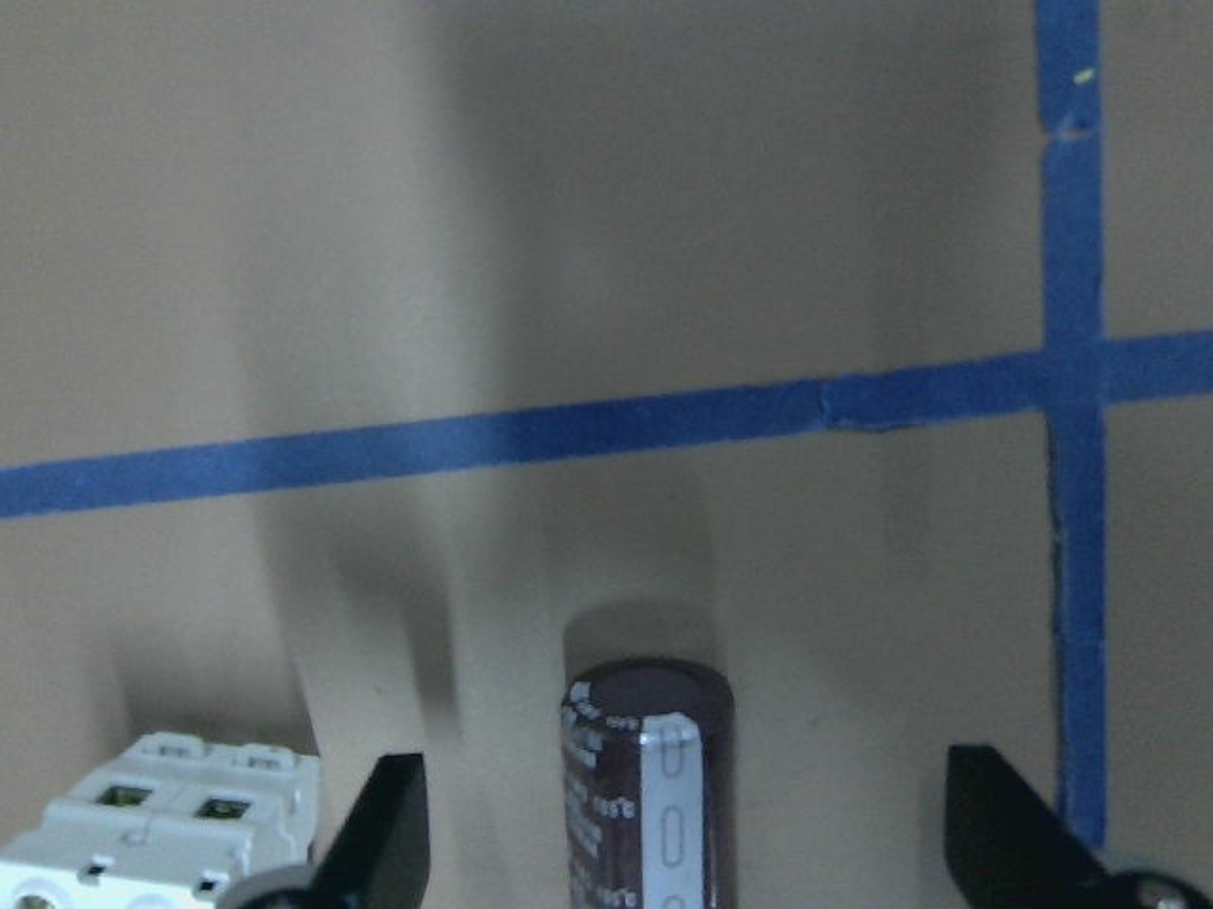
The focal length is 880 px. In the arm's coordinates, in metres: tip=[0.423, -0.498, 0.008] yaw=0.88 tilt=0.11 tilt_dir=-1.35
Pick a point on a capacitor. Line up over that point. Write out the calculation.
Capacitor: at (645, 777)
Spot straight below the gripper: (679, 772)
Offset right in the picture ≈ -0.005 m
Offset up in the picture ≈ 0.010 m
Picture right, in the arm's axes = (cos(yaw), sin(yaw)) = (cos(0.88), sin(0.88)) = (0.637, 0.771)
Picture up, in the arm's axes = (-sin(yaw), cos(yaw)) = (-0.771, 0.637)
Move = offset right × picture right + offset up × picture up = -0.005 × (0.637, 0.771) + 0.010 × (-0.771, 0.637) = (-0.011, 0.003) m
New position = tip + move = (0.423, -0.498) + (-0.011, 0.003) = (0.412, -0.495) m
Distance to move = √((-0.011)² + 0.003²) = 0.011 m
Lined up before moving (within 0.02 m)? 0.011 < 0.02, so yes
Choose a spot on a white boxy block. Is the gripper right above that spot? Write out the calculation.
White boxy block: at (154, 824)
Spot straight below the gripper: (679, 772)
Offset right in the picture ≈ -0.087 m
Offset up in the picture ≈ 0.000 m
Picture right, in the arm's axes = (cos(yaw), sin(yaw)) = (cos(0.88), sin(0.88)) = (0.637, 0.771)
Picture up, in the arm's axes = (-sin(yaw), cos(yaw)) = (-0.771, 0.637)
Move = offset right × picture right + offset up × picture up = -0.087 × (0.637, 0.771) + 0.000 × (-0.771, 0.637) = (-0.055, -0.067) m
New position = tip + move = (0.423, -0.498) + (-0.055, -0.067) = (0.368, -0.565) m
Distance to move = √((-0.055)² + (-0.067)²) = 0.087 m
Lined up (within 0.02 m)? 0.087 ≥ 0.02, so no
